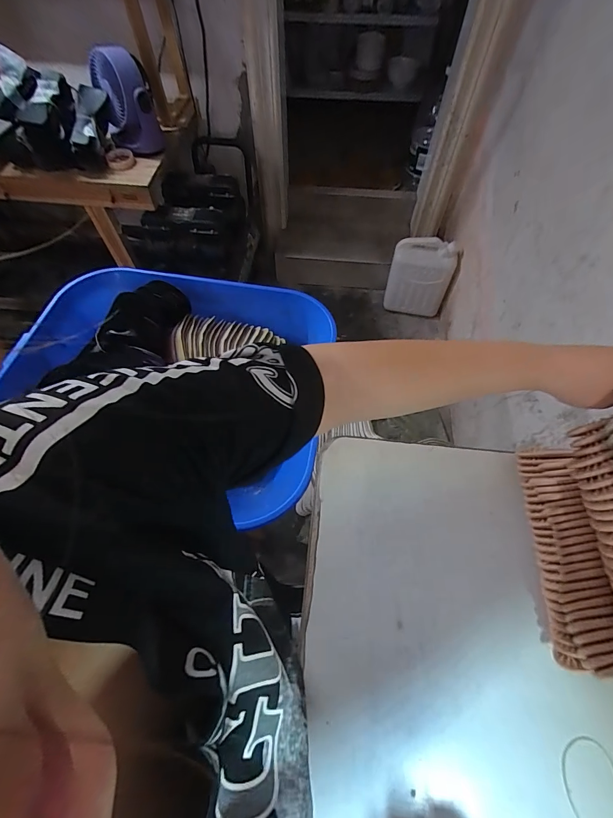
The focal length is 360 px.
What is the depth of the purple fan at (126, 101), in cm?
107.2
